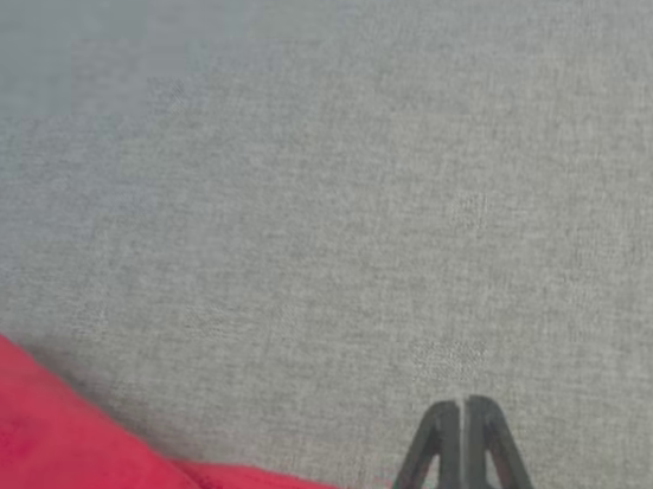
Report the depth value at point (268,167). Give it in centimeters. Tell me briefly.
In this image, the depth of point (268,167) is roughly 20.4 centimeters.

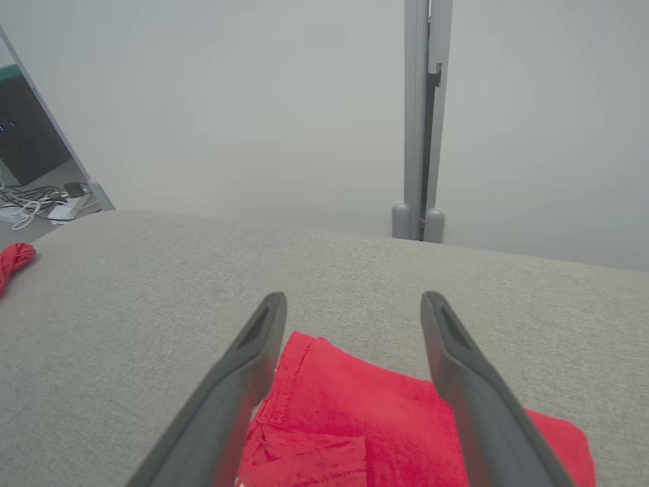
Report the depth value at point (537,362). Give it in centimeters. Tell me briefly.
In this image, the depth of point (537,362) is roughly 24.4 centimeters.

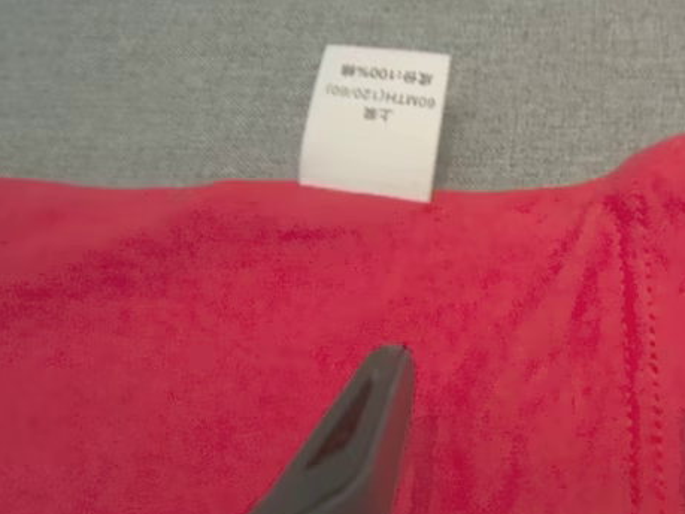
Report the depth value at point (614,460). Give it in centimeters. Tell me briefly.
In this image, the depth of point (614,460) is roughly 11.1 centimeters.

